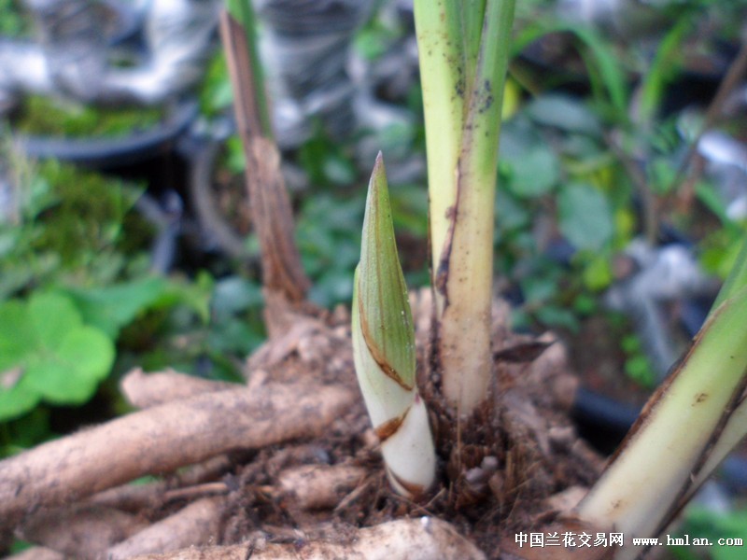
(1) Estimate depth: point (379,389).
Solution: 9.6 centimeters.
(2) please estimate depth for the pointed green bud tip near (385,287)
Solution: 8.8 centimeters.
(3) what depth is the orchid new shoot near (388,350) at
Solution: 9.2 centimeters.
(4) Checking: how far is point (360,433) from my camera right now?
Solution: 12.7 centimeters.
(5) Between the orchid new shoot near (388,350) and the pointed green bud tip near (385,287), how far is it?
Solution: 0.9 centimeters.
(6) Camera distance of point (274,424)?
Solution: 12.5 centimeters.
